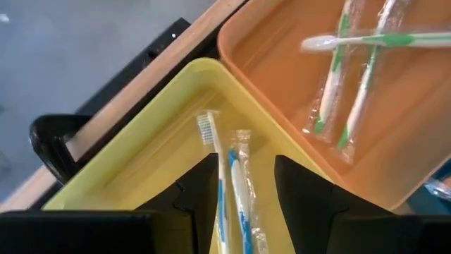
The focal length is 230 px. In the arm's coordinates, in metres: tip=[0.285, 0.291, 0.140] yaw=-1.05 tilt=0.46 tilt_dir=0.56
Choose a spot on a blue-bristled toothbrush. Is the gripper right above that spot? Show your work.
Blue-bristled toothbrush: at (238, 180)
Going straight down, the gripper lands at: (240, 161)
Error right in the image ≈ -0.002 m
Error up in the image ≈ -0.019 m
Image right, in the arm's axes = (cos(yaw), sin(yaw)) = (cos(-1.05), sin(-1.05)) = (0.498, -0.867)
Image up, in the arm's axes = (-sin(yaw), cos(yaw)) = (0.867, 0.498)
Move = error right × image right + error up × image up = -0.002 × (0.498, -0.867) + (-0.019) × (0.867, 0.498) = (-0.017, -0.008) m
Goal = tip + move = (0.285, 0.291) + (-0.017, -0.008) = (0.268, 0.283) m
Length of the move = √((-0.017)² + (-0.008)²) = 0.019 m
Lined up (within 0.02 m)? 0.019 < 0.02, so yes
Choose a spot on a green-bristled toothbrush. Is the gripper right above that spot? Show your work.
Green-bristled toothbrush: at (332, 82)
Going straight down, the gripper lands at: (240, 161)
Error right in the image ≈ 0.088 m
Error up in the image ≈ 0.074 m
Image right, in the arm's axes = (cos(yaw), sin(yaw)) = (cos(-1.05), sin(-1.05)) = (0.498, -0.867)
Image up, in the arm's axes = (-sin(yaw), cos(yaw)) = (0.867, 0.498)
Move = error right × image right + error up × image up = 0.088 × (0.498, -0.867) + 0.074 × (0.867, 0.498) = (0.108, -0.039) m
Goal = tip + move = (0.285, 0.291) + (0.108, -0.039) = (0.393, 0.252) m
Length of the move = √(0.108² + (-0.039)²) = 0.115 m
Lined up (within 0.02 m)? 0.115 ≥ 0.02, so no
